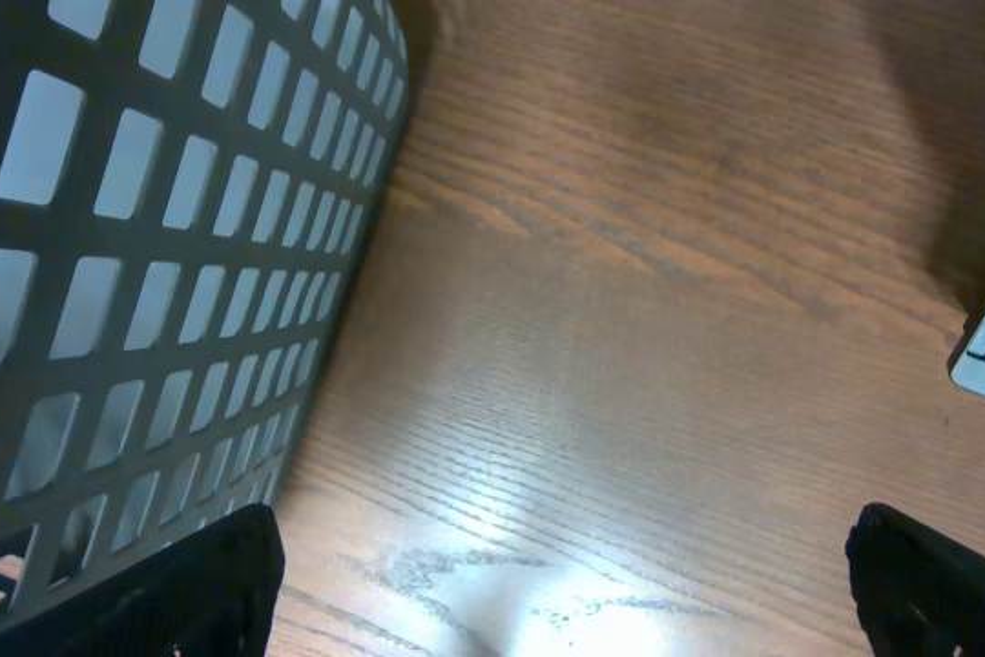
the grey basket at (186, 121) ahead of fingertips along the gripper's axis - 3.8 inches.
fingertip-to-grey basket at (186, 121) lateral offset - Left 4.0 inches.
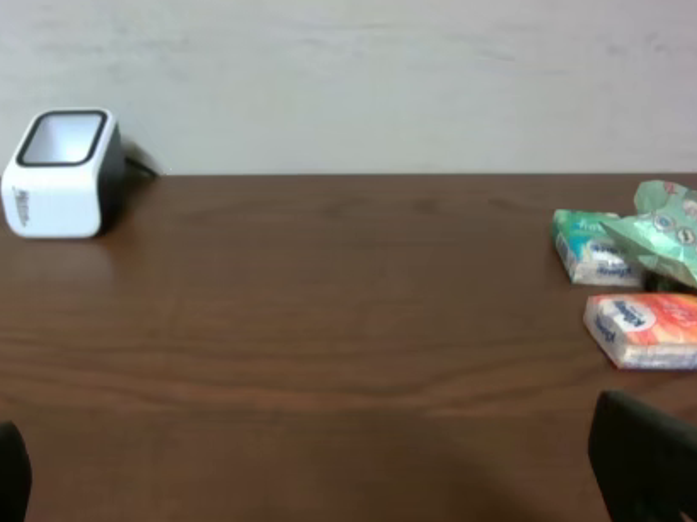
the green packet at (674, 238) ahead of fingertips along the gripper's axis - 10.5 inches.
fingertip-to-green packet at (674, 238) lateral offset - Right 9.9 inches.
